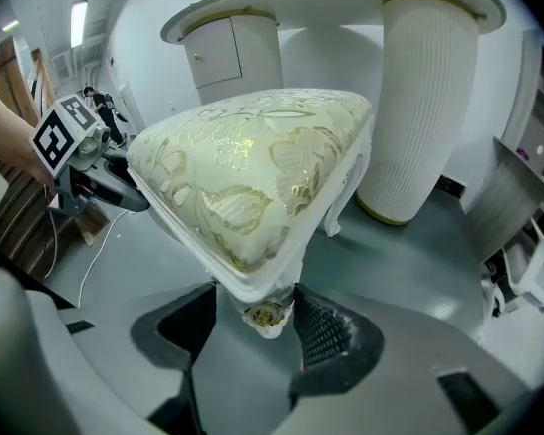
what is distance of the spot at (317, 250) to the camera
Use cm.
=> The camera sees the spot at (317, 250) at a depth of 42.2cm.
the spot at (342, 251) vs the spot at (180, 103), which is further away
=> Of the spot at (342, 251) and the spot at (180, 103), the more distant from the viewpoint is the spot at (180, 103).
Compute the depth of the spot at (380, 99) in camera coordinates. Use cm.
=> From the viewpoint of this photo, the spot at (380, 99) is 35.5cm away.
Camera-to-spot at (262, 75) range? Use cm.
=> The camera sees the spot at (262, 75) at a depth of 42.3cm.
